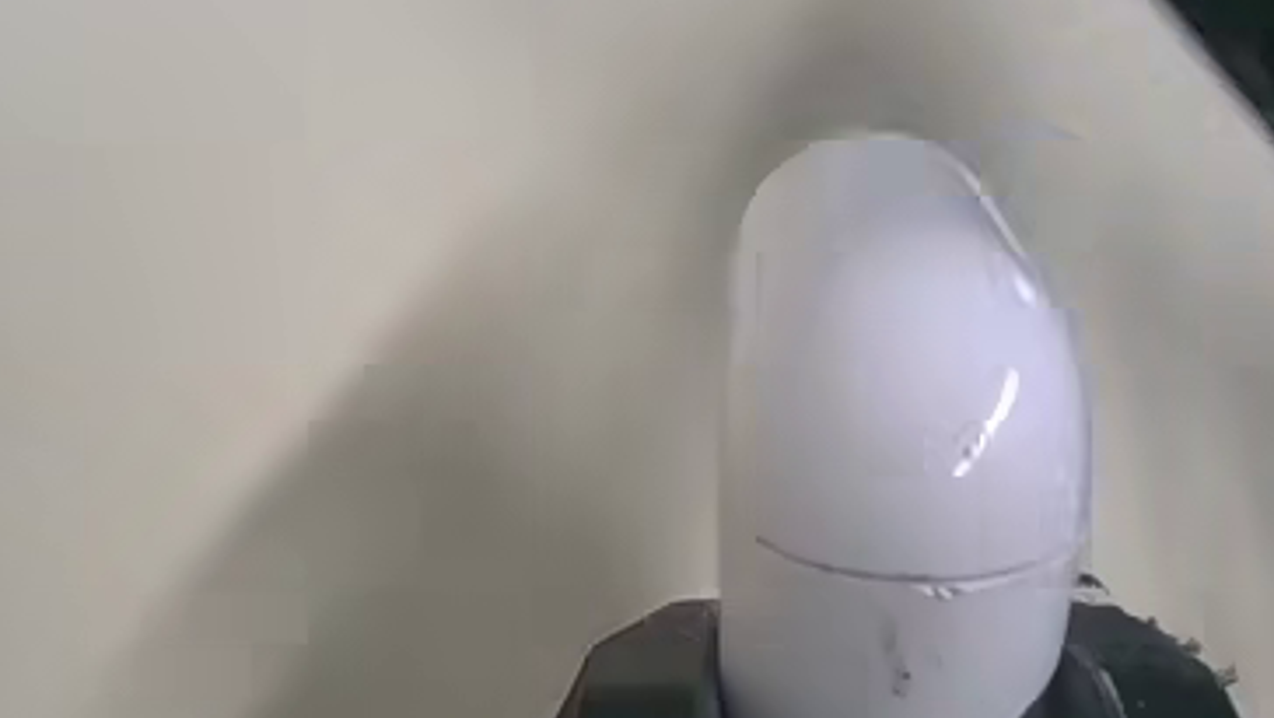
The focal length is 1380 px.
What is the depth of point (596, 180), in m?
0.19
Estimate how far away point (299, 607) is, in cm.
12.1
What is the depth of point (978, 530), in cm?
7.0
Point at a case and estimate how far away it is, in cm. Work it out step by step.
Position in the image: (904, 537)
Edge pixels: (722, 532), (1086, 532)
Size in pixels = 1086 − 722 = 364 px
True size ≈ 1.9 cm
Depth = focal length × true size ÷ size in pixels = 1380 × 1.9 ÷ 364 = 7.2 cm
